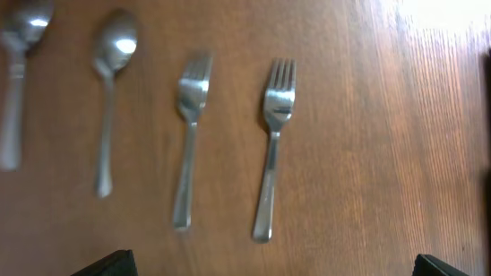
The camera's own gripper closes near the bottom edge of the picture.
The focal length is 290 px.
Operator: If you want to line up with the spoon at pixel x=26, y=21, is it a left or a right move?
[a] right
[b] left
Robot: b
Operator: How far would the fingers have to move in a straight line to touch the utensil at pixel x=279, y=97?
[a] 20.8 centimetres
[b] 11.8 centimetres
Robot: a
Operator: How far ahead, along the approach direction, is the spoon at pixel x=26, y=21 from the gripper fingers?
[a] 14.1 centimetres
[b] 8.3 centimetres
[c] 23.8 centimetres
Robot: c
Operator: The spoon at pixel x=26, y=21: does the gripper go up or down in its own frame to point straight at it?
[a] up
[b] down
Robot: a
